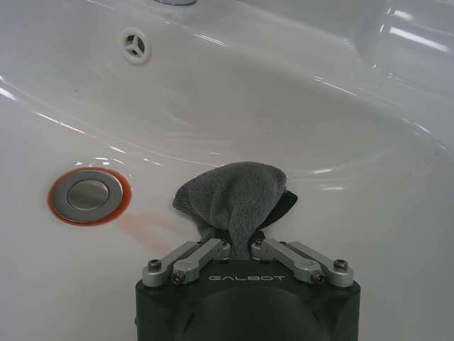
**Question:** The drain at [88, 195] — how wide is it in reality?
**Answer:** 7.1 centimeters

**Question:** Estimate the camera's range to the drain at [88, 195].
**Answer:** 25.1 centimeters

